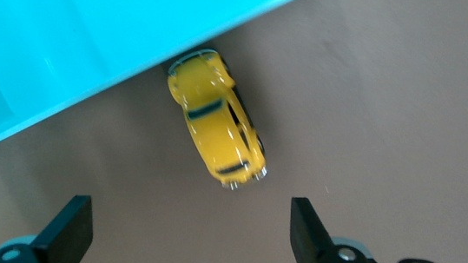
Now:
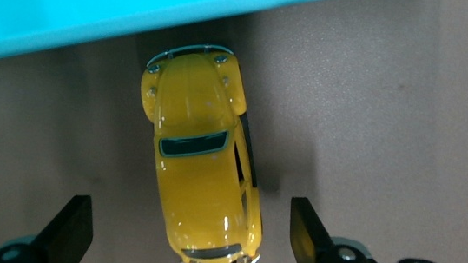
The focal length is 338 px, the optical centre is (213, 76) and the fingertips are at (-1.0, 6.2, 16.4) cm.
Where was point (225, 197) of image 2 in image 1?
[230, 134]
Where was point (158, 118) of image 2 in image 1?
[183, 102]
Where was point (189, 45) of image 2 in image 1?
[189, 54]
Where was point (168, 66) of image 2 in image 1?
[180, 69]
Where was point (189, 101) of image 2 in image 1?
[198, 87]
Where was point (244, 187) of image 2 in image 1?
[240, 127]
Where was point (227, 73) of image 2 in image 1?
[214, 65]
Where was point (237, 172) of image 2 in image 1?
[233, 118]
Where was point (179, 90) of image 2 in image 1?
[190, 82]
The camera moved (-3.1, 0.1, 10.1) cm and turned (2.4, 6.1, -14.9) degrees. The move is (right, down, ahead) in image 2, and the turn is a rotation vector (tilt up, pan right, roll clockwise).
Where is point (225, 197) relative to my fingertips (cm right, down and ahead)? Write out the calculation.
Match in image 1: (230, 134)
Lens distortion: small
Corrected for the turn = (230, 134) rotated by (-2.4, -6.1, 14.9) degrees = (177, 146)
Parallax in y = 146 - 197 = -51 px
Pixels from centre = 146 - 76 = 70 px
Depth = (focal length * move down - pixels from centre * move ahead) / parallax = (338 * 0.1 - 70 * 10.1) / (-51) = (33.8 - 707) / (-51) = -673.2 / (-51) = 13.2 cm
Right of the camera = (x - centre x) * depth / focal length = (225 - 213) * 13.2 / 338 = 0.5 cm
Down from the camera = (y - centre y) * depth / focal length = (197 - 76) * 13.2 / 338 = 4.7 cm
Offset = (right, down, depth) - fingertips = (0.5, 4.7, 13.2) - (-1.0, 6.2, 16.4) = (1.5, -1.5, -3.2) cm
Would the fingertips close on that exact spot? maybe
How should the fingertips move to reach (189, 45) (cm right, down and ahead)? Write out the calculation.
Match in image 1: (189, 54)
Lens distortion: small
Corrected for the turn = (189, 54) rotated by (-2.4, -6.1, 14.9) degrees = (158, 58)
Parallax in x = 158 - 189 = -31 px
Pixels from centre = 158 - 213 = -55 px
Depth = (focal length * move right - pixels from centre * move ahead) / parallax = (338 * (-3.1) - (-55) * 10.1) / (-31) = (-1047.8 - (-555.5)) / (-31) = -492.3 / (-31) = 15.9 cm
Right of the camera = (x - centre x) * depth / focal length = (189 - 213) * 15.9 / 338 = -1.1 cm
Down from the camera = (y - centre y) * depth / focal length = (45 - 76) * 15.9 / 338 = -1.5 cm
Offset = (right, down, depth) - fingertips = (-1.1, -1.5, 15.9) - (-1.0, 6.2, 16.4) = (-0.1, -7.7, -0.5) cm
Would the fingertips close on that exact spot? no
